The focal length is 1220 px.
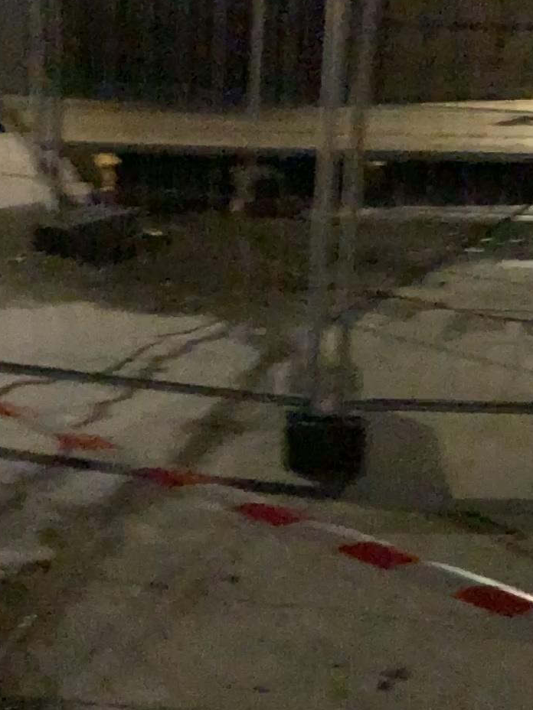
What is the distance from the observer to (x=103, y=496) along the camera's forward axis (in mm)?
3280

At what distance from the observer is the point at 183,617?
2.69m

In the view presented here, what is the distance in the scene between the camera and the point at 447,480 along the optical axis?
3.50 meters

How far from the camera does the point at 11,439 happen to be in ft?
11.9

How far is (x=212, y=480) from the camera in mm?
3402

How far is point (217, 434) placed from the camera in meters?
3.71

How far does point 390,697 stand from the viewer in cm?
242

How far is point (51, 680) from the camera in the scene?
244 centimetres

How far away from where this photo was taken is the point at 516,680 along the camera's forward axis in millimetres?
2497
